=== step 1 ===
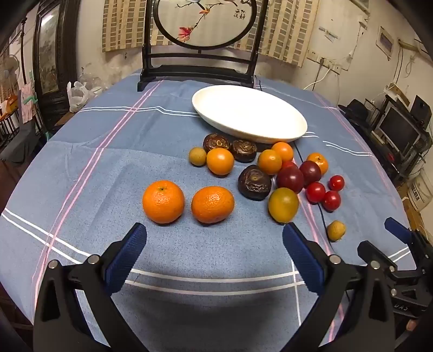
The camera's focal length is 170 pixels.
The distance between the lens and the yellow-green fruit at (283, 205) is 17.2 cm.
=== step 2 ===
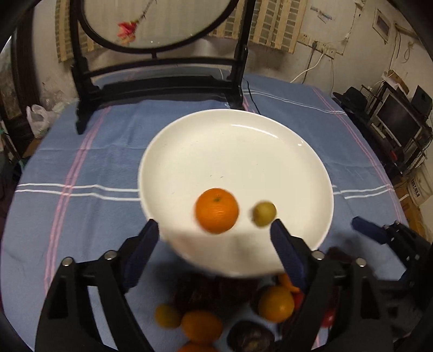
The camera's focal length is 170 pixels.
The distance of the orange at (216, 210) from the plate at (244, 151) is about 13.1 cm.
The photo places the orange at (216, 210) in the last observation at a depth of 15.2 cm.
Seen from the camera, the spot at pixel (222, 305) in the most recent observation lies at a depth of 13.1 cm.
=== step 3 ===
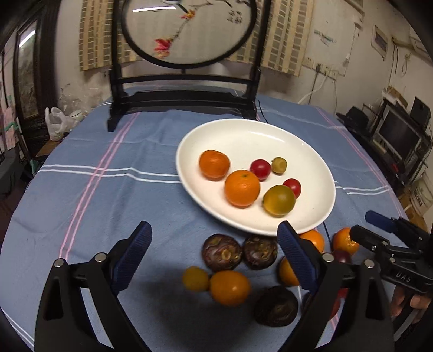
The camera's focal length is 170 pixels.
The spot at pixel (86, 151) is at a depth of 25.4 cm.
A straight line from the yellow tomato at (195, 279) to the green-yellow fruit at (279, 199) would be 12.9 cm long.
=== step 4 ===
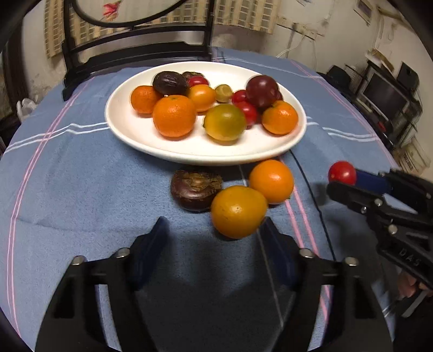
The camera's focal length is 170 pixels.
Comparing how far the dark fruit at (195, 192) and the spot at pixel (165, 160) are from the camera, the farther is the spot at pixel (165, 160).
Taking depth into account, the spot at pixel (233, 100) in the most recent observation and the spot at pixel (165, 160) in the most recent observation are 11.4 cm apart.
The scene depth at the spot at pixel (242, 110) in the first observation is 36.4 cm.
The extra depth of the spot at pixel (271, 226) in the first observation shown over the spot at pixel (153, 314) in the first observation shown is 7.7 cm.
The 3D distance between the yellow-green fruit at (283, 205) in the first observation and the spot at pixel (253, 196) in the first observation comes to 4.1 cm.
